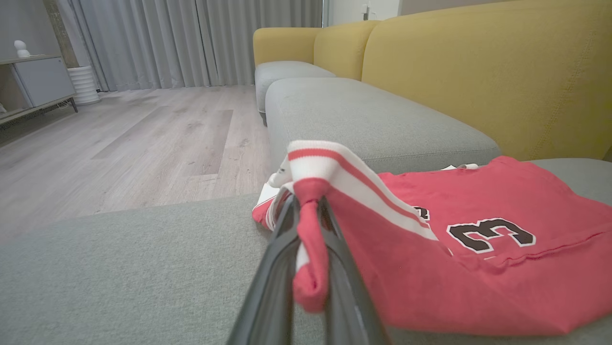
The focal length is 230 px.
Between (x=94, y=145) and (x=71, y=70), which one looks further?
(x=71, y=70)

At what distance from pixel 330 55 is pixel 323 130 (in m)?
1.617

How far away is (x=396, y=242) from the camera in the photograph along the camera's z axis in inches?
5.12

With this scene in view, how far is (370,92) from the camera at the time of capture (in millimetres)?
932

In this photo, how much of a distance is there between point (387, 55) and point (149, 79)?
3122 millimetres

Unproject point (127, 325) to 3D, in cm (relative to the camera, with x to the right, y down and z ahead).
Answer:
(-12.8, 10.3, 16.1)

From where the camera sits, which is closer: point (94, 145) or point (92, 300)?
point (92, 300)

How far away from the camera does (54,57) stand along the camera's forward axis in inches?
71.16

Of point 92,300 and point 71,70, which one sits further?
point 71,70

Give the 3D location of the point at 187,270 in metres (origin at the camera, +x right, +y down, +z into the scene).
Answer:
(-0.105, 0.077, 0.204)

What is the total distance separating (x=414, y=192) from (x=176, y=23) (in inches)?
140.01

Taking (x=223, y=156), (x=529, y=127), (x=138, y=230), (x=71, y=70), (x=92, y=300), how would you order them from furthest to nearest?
(x=71, y=70) → (x=223, y=156) → (x=529, y=127) → (x=138, y=230) → (x=92, y=300)

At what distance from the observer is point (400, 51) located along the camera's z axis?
3.432 ft

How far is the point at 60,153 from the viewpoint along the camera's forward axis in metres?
1.298

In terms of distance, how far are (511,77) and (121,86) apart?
3.864m

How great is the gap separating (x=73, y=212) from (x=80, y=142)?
91.1 centimetres

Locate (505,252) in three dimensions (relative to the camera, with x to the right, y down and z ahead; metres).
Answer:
(0.177, 0.062, 0.200)

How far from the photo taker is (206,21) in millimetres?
2798

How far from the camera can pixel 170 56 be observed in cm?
289.1

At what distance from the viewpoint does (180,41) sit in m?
2.841

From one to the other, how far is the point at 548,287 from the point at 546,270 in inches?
0.72

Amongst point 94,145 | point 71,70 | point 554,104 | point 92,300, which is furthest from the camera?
point 71,70

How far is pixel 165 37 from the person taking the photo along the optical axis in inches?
109.66
